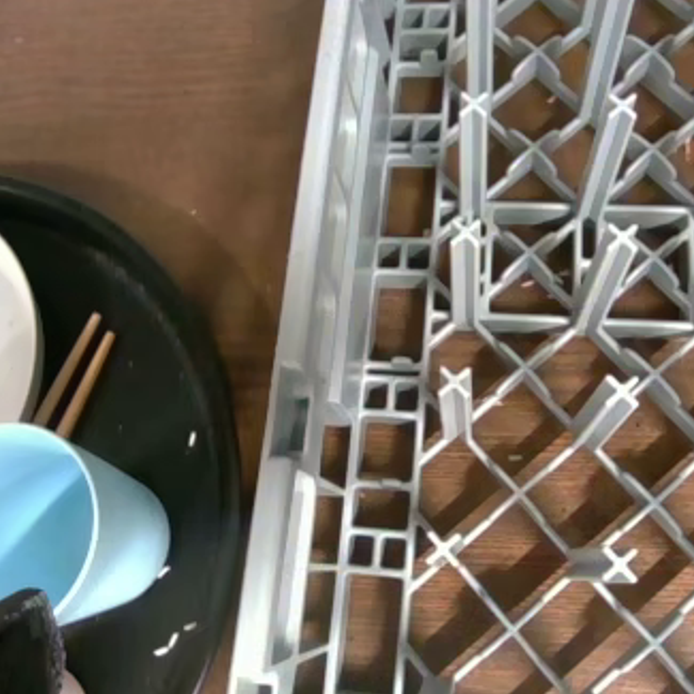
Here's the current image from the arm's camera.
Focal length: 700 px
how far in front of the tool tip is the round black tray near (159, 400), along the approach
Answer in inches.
9.1 in
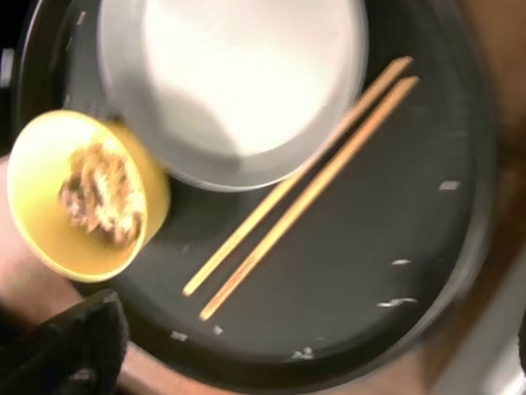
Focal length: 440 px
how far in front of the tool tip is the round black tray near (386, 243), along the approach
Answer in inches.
6.9 in
